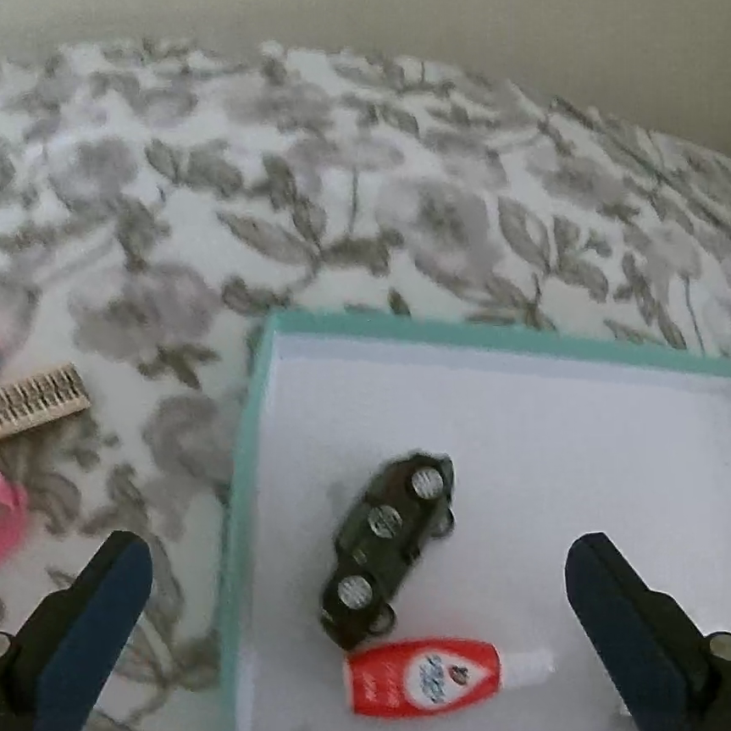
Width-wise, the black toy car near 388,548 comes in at 0.028 m.
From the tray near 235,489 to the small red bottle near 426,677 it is 0.089 m.
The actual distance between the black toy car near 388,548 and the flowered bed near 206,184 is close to 0.223 m.
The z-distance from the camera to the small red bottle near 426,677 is 0.151 m.
